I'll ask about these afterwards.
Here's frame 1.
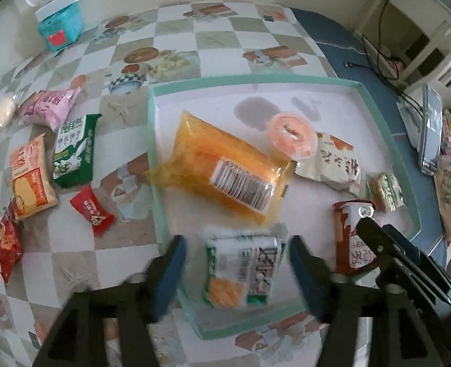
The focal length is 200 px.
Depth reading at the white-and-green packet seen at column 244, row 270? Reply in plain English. Close to 13.8 centimetres.
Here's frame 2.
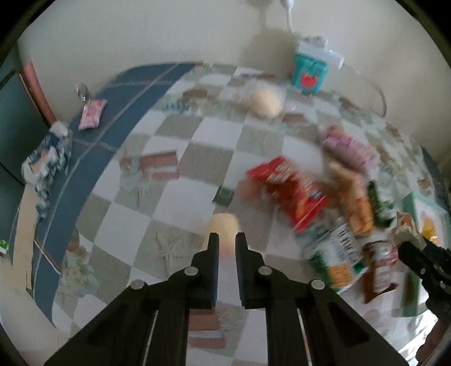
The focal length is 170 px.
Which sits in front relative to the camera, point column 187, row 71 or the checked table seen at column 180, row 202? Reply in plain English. The checked table seen at column 180, row 202, by the look of it.
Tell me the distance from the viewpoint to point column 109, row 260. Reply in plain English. Roughly 16.1 centimetres from the viewpoint.
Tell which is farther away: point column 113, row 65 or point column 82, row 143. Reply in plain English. That would be point column 113, row 65.
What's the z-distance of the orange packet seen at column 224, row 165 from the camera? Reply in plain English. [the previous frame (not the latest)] The orange packet seen at column 224, row 165 sits about 14.0 centimetres away.
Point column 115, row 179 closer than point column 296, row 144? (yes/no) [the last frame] Yes
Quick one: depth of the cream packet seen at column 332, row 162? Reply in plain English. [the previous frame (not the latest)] That's 18.5 centimetres.
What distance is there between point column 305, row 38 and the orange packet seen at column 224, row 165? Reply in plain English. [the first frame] About 34.0 centimetres, straight-line.
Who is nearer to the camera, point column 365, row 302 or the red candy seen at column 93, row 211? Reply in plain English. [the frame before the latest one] Point column 365, row 302 is the nearer one.
